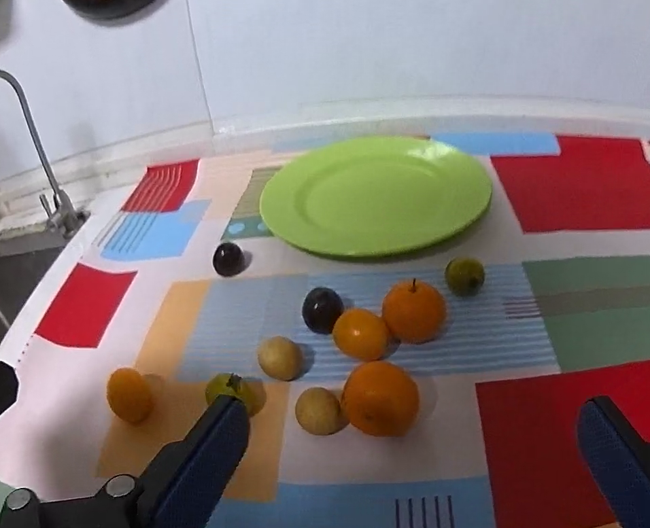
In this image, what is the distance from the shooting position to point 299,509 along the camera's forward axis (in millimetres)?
188

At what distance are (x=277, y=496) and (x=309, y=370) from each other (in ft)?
0.278

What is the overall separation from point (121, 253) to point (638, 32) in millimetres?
644

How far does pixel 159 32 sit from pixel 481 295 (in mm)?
469

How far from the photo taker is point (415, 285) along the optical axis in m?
0.248

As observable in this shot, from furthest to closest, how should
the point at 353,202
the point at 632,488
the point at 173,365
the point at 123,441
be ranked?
1. the point at 353,202
2. the point at 173,365
3. the point at 123,441
4. the point at 632,488

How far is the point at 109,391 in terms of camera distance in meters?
0.237

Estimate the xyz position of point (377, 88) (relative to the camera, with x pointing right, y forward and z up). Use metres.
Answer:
(0.054, 0.457, 0.205)

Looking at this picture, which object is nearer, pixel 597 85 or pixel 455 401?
pixel 455 401

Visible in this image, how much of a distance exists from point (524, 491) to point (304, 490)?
0.113 metres

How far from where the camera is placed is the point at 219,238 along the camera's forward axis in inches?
15.45

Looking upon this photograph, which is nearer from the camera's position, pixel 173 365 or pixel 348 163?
pixel 173 365

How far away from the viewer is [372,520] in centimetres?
17.6

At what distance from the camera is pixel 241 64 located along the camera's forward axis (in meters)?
0.454

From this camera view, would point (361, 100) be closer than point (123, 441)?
No

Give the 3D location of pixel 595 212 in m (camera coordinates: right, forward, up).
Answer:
(0.253, 0.333, 0.052)

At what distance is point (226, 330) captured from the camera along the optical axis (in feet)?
0.972

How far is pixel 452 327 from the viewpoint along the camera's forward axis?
0.263 metres

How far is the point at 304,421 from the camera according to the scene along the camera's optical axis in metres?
0.213

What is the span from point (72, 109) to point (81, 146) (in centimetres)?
6.1

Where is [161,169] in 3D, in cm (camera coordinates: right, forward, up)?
(-22.2, 52.1, 12.4)

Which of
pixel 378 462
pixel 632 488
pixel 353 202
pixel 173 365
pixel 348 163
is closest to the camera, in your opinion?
pixel 632 488

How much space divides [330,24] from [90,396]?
16.74 inches
